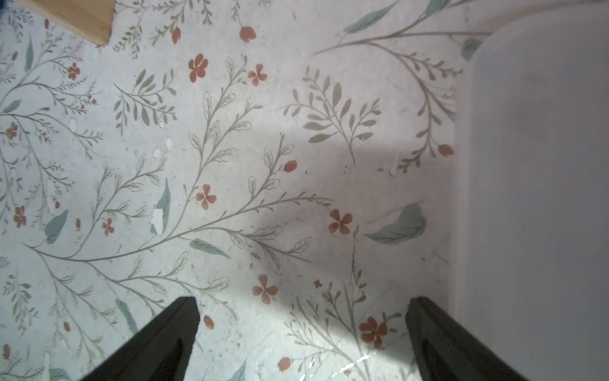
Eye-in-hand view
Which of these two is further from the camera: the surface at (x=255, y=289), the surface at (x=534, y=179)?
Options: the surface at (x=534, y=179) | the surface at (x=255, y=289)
the surface at (x=255, y=289)

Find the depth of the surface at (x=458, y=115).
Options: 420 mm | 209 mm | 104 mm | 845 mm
104 mm

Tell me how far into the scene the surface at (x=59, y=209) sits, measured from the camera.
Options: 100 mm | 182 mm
182 mm

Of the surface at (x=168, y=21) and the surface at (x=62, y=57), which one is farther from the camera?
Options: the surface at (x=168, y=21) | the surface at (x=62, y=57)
the surface at (x=62, y=57)

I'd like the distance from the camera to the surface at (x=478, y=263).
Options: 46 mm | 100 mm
100 mm

